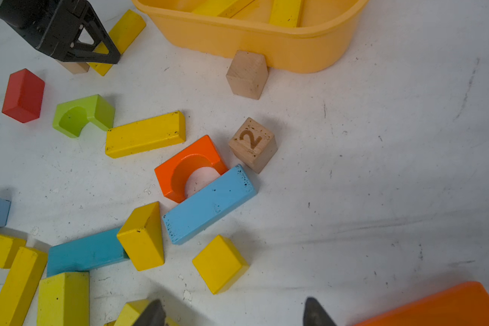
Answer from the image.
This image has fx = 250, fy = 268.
The gripper lines up with the yellow block at (8, 314) by moving to the left.
In this photo, the way the yellow cube at (220, 264) must go, left or right, to reach the yellow block at (8, 314) is left.
best vertical move in the frame to get closer to the yellow block at (8, 314): down
Considering only the image's vertical axis, the way the yellow block at (8, 314) lies from the yellow cube at (220, 264) is down.
